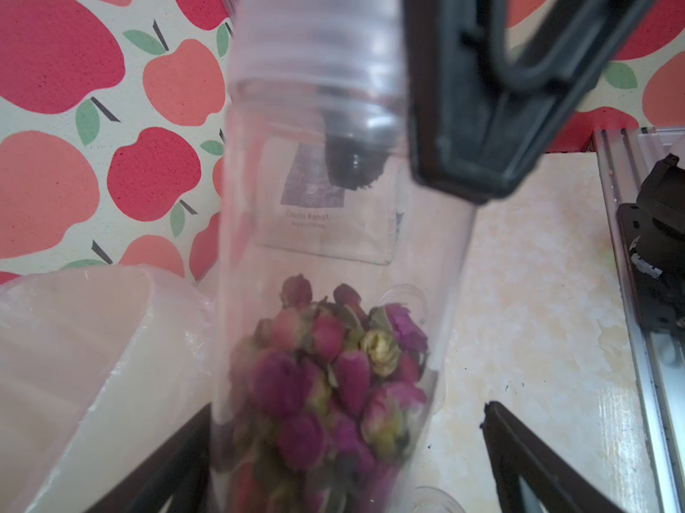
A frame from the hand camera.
Pixel <153, 376> has a depth from the camera of 18.0 cm.
Comparing pixel <123, 393> with pixel <610, 130>, the nearer to the camera is pixel <123, 393>.
The z-distance from the camera to pixel <207, 17> is 62.6 cm.
Between pixel <577, 241> and pixel <204, 251>, the nearer to the camera turns out to be pixel <577, 241>.
The distance of pixel <610, 130> from pixel <123, 393> is about 79.2 cm.
The depth at pixel <507, 316> is 37.7 cm.
The distance of pixel <577, 241> from pixel <153, 376> is about 52.7 cm.
